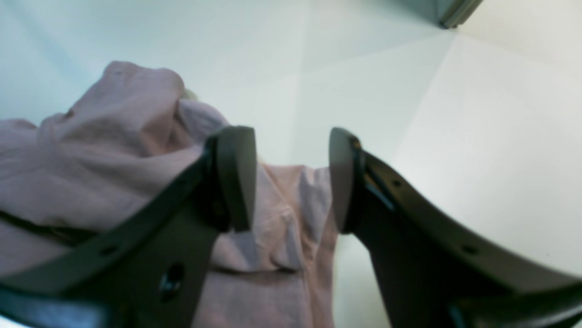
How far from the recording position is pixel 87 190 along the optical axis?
0.168 metres

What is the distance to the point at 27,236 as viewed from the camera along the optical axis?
176 millimetres

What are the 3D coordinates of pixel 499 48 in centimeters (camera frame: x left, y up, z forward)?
(-24.8, 13.8, 29.4)

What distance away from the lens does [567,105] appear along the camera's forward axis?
278mm

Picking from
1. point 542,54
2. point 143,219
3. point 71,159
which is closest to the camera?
point 143,219

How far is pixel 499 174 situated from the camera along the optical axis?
237 mm

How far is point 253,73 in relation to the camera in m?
0.244

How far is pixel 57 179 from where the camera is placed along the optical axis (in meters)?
0.170

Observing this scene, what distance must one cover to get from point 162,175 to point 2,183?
0.368ft

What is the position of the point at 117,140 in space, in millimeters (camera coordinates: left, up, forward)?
(124, 17, 177)

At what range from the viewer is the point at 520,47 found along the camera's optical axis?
29.9 cm

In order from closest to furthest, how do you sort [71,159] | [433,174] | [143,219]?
[143,219]
[71,159]
[433,174]

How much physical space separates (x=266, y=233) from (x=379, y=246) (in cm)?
10.5

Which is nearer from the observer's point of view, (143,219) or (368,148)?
(143,219)

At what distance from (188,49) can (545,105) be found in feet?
1.276

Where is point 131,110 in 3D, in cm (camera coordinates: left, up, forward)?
(11.7, 3.9, 18.1)

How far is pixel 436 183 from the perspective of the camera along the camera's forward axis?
0.226m

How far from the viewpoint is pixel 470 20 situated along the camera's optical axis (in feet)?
0.999

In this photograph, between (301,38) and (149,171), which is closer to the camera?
(149,171)

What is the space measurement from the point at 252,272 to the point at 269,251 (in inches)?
0.78

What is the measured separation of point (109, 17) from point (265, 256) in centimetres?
27.8

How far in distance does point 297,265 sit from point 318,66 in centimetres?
19.0

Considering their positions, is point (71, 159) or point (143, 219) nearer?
point (143, 219)
